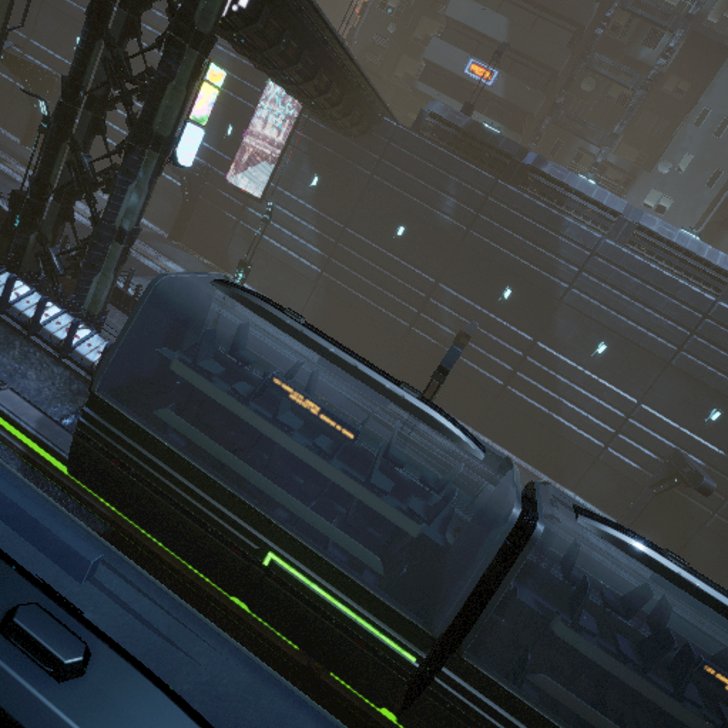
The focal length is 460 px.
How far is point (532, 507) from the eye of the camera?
27.3ft

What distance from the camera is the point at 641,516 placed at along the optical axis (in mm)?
23263

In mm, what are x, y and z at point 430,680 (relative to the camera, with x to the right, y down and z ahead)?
(1228, 5568, 8334)

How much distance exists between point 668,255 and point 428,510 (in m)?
20.0

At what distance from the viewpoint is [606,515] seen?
2359cm

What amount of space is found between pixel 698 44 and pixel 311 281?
104 feet

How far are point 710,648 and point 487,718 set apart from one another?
577 inches

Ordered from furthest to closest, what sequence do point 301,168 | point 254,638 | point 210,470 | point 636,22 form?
point 636,22, point 301,168, point 254,638, point 210,470

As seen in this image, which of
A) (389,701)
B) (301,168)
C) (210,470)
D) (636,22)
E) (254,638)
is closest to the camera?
(210,470)

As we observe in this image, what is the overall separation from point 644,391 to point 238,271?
21.0 m

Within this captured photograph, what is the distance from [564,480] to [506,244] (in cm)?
1299

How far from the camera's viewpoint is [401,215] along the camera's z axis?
79.4 ft

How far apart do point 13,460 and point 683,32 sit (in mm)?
39890

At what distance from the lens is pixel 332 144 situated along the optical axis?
24408 millimetres

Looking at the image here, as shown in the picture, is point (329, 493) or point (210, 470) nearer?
point (210, 470)

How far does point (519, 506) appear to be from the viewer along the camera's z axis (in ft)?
25.6

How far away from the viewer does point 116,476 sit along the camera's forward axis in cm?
968

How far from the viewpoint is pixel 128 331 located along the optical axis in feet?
29.9

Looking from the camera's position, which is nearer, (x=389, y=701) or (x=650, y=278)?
(x=389, y=701)

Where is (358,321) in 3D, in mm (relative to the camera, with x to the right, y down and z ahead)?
(-221, -2519, 26056)

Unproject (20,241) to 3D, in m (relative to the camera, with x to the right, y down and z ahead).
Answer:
(-10.43, -3.81, 14.62)

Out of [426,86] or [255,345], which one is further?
[426,86]

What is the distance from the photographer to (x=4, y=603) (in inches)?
109
